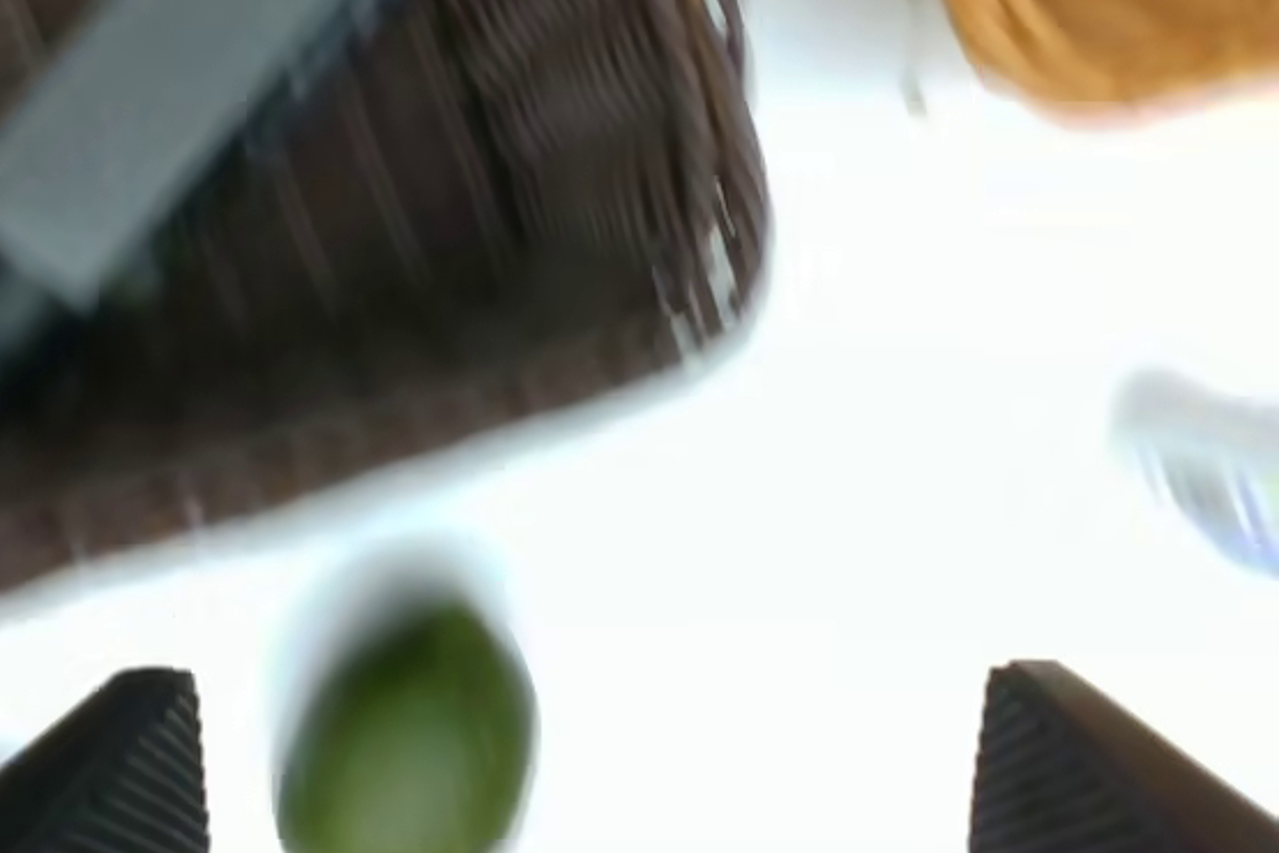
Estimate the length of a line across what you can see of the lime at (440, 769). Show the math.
Actual size ≈ 5.4 cm
Opposite edges: (316, 698), (517, 813)
Size in the image = √((517 − 316)² + (813 − 698)²) = 232 px
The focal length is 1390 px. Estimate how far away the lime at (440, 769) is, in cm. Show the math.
Distance = focal length × actual size ÷ size in the image = 1390 × 5.4 ÷ 232 = 32.4 cm
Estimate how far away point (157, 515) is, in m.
0.235
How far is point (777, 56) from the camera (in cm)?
34.6
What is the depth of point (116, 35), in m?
0.260
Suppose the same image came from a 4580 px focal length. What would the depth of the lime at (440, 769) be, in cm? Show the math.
Distance = focal length × actual size ÷ size in the image = 4580 × 5.4 ÷ 232 = 106.6 cm
